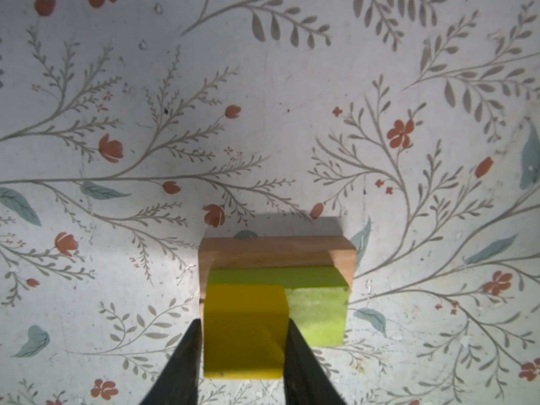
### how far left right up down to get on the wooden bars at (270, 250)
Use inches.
0.6 inches right and 0.8 inches up in the gripper frame.

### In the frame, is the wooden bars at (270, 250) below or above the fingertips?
The wooden bars at (270, 250) appears above the fingertips in the frame.

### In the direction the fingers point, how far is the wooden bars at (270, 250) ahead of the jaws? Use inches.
1.0 inches more.

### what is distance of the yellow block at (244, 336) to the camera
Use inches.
Roughly 3.2 inches from the viewpoint.

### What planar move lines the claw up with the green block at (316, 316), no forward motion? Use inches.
The offset is 1.3 inches right and 0.1 inches up.

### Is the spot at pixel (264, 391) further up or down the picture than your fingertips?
The spot at pixel (264, 391) is further down in the picture.

